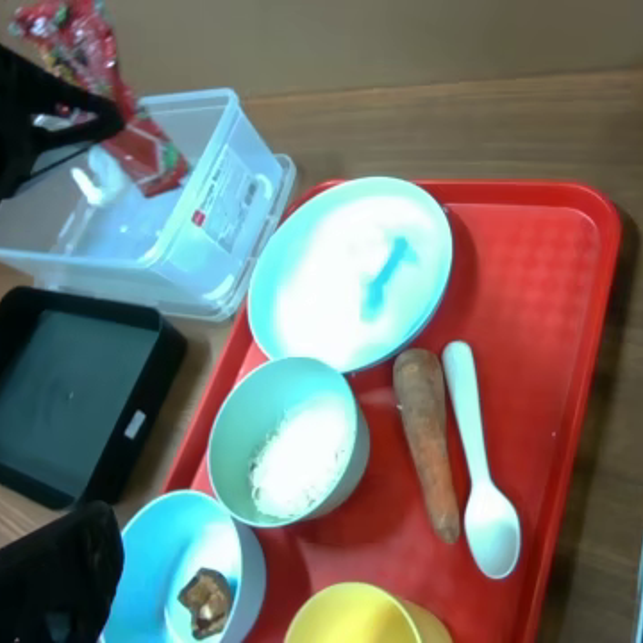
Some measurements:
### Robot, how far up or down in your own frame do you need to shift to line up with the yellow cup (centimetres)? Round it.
down: 20

